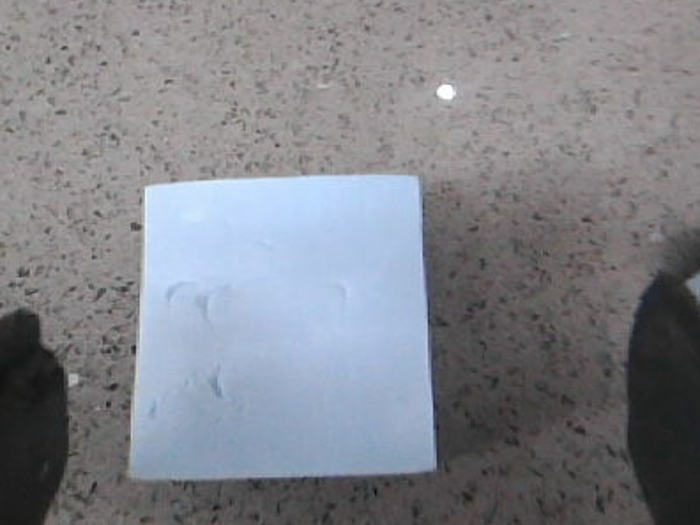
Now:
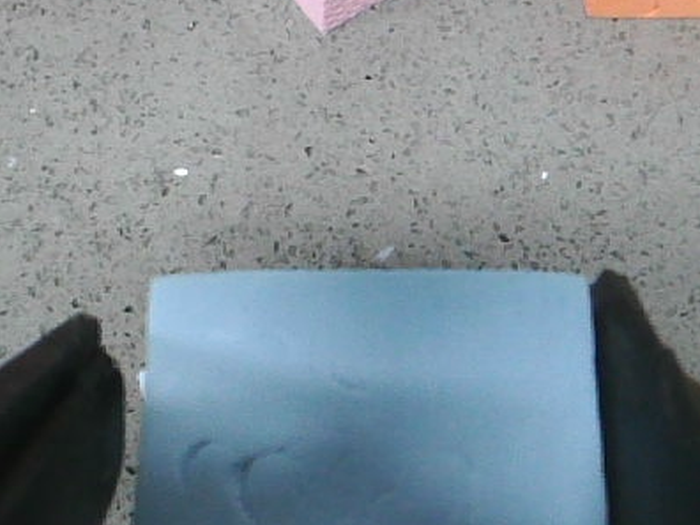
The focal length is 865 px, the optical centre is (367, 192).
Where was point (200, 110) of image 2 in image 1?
[608, 32]
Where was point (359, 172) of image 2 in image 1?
out of view
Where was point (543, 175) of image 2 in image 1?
out of view
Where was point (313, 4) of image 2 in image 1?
out of view
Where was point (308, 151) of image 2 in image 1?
out of view
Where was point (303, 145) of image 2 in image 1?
out of view
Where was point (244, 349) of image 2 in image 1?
moved
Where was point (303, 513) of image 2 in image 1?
moved
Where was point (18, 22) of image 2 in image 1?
out of view
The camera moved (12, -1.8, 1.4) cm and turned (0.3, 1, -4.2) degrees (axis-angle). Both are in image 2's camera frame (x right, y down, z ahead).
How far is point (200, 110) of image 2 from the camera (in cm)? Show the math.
In image 1: (608, 32)
Lens distortion: small
With the camera's turn undone = (608, 32) rotated by (-0.3, -1, 4.2) degrees = (602, 55)
Disparity in x = 602 - 200 = 402 px
Pixels from centre = 602 - 367 = 235 px
Depth = (focal length * move right - pixels from centre * move ahead) / disparity = (865 * 12 - 235 * 1.4) / 402 = (10380 - 329) / 402 = 10051 / 402 = 25.0 cm
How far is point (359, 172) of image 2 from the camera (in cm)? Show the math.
In image 1: out of view, so can't triangulate
Depth by eye ~ 24.7 cm
